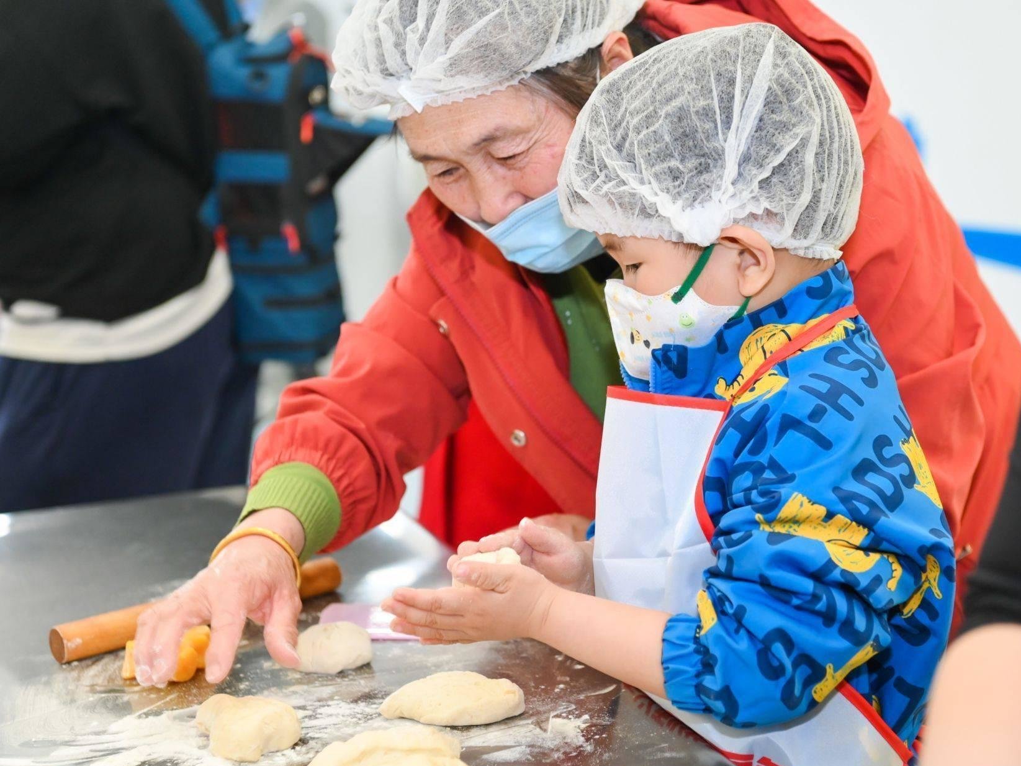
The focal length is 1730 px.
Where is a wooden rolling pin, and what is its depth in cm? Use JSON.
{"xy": [126, 619], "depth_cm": 130.2}
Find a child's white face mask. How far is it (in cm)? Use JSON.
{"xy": [661, 319], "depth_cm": 121.7}
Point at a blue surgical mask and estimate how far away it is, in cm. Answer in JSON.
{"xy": [540, 237], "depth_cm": 135.4}
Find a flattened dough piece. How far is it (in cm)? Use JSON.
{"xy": [370, 757], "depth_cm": 112.8}
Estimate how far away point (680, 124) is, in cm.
119.2
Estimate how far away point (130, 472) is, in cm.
202.8
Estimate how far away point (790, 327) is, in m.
1.199
